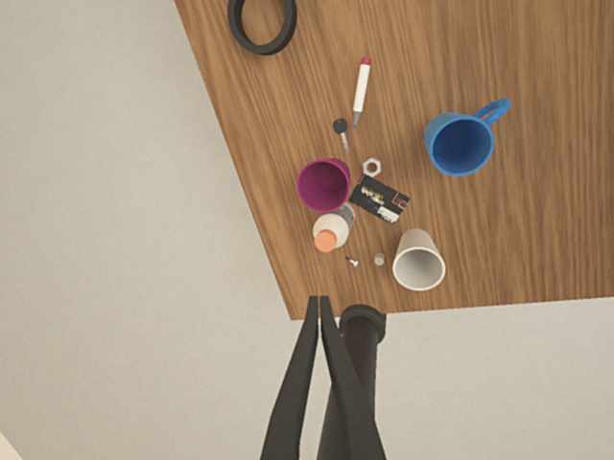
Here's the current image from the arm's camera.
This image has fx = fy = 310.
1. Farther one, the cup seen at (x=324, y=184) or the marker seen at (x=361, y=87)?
the cup
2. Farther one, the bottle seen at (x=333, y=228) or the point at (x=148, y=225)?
the point at (x=148, y=225)
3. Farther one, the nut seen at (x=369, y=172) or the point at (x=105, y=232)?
the point at (x=105, y=232)
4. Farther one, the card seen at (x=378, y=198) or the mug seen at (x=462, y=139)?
the card
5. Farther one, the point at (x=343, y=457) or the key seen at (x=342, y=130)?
the key seen at (x=342, y=130)
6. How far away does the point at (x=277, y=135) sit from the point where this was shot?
around 512 mm
